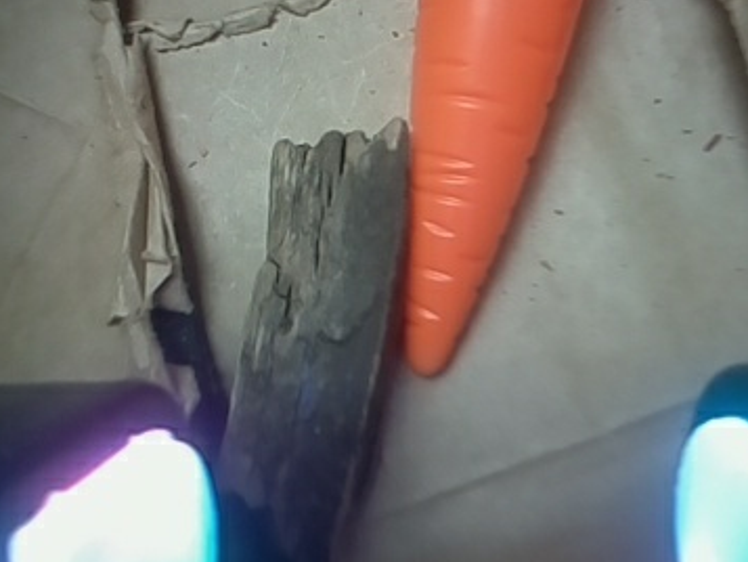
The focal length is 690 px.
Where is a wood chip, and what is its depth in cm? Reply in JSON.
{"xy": [321, 336], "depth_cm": 10.8}
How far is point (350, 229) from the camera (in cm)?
10.8
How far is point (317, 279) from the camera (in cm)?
10.9
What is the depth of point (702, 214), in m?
0.118
